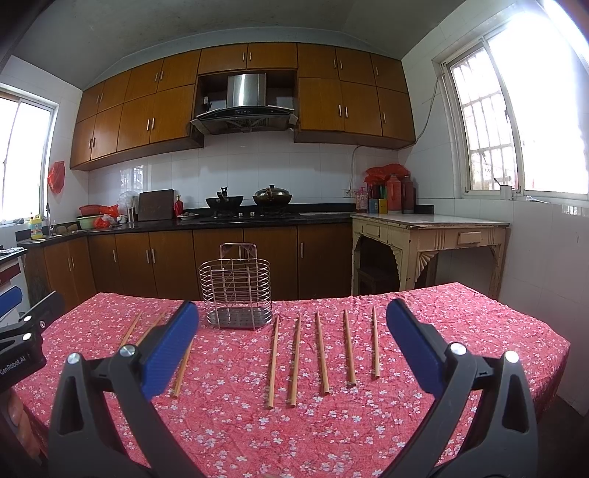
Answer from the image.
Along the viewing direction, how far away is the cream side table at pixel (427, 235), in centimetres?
Its depth is about 82.8 cm.
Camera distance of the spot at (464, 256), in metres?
Roughly 1.312 m.
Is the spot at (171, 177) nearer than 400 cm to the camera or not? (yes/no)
Yes.
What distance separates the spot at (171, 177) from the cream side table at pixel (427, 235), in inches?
Roughly 86.4 in in a straight line.
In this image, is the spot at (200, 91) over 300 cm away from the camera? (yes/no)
No.
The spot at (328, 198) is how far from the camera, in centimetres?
Around 214.9 cm.
